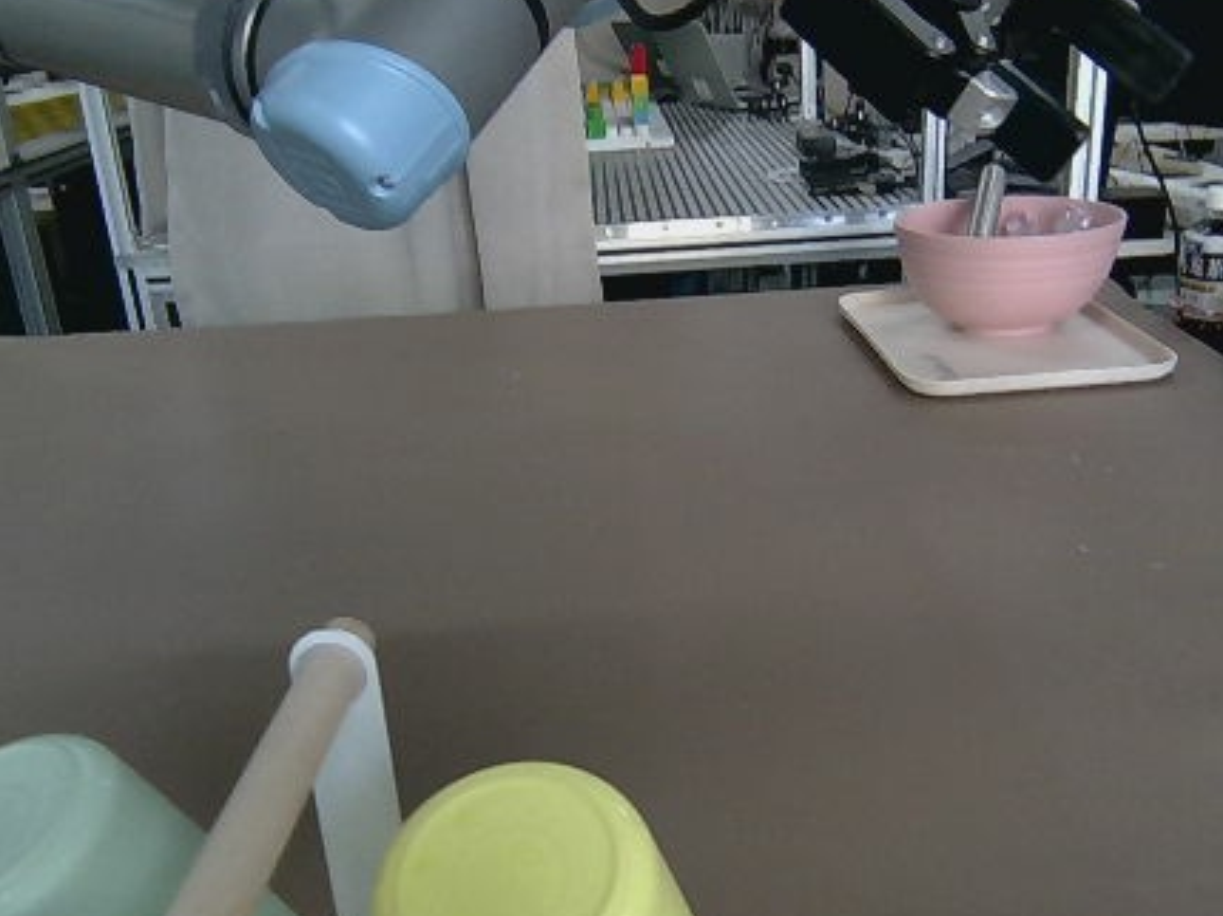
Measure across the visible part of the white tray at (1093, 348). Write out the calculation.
True span ≈ 25.4 cm
Opposite edges: (863, 337), (1175, 361)
Span in pixels = √((1175 - 863)² + (361 - 337)²) = 313 px
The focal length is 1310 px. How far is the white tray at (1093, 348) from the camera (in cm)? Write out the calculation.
Depth = focal length × true span / span in pixels = 1310 × 25.4 / 313 = 106.3 cm
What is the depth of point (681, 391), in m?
1.06
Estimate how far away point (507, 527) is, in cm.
82.2
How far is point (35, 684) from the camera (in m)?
0.67
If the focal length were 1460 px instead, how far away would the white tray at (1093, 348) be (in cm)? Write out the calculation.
Depth = focal length × true span / span in pixels = 1460 × 25.4 / 313 = 118.5 cm
